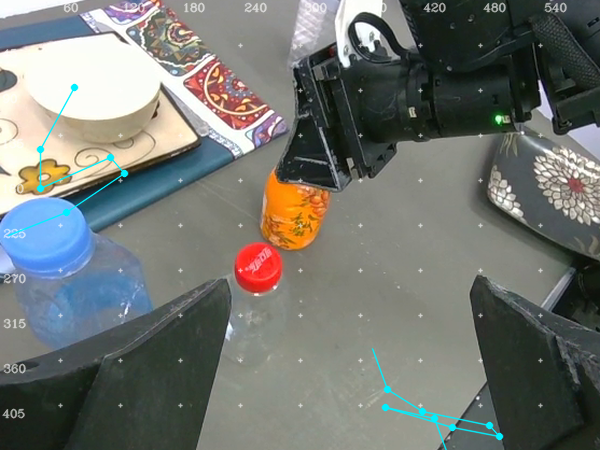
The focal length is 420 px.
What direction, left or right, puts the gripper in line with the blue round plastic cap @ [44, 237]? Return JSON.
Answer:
{"estimate": "left"}
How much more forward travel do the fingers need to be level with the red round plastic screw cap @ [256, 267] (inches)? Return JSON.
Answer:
{"estimate_in": 2.8}
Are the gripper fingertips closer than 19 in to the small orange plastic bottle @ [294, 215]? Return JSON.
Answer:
{"estimate": true}
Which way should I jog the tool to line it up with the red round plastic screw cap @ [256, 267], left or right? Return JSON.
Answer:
{"estimate": "left"}
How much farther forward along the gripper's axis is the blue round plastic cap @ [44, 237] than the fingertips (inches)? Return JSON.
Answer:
{"estimate_in": 1.2}
